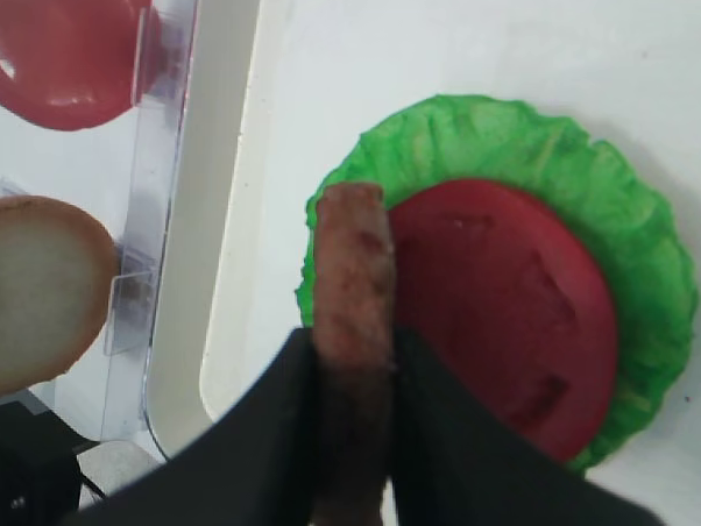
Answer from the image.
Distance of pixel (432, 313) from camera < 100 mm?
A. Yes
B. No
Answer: B. No
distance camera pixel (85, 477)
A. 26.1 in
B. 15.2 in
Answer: B. 15.2 in
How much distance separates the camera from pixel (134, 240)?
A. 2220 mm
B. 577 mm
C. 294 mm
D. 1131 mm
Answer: C. 294 mm
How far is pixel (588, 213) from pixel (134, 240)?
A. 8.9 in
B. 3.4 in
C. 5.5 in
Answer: A. 8.9 in
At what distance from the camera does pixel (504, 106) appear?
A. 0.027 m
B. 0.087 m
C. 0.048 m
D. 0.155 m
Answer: D. 0.155 m
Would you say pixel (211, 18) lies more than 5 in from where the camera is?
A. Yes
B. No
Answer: A. Yes
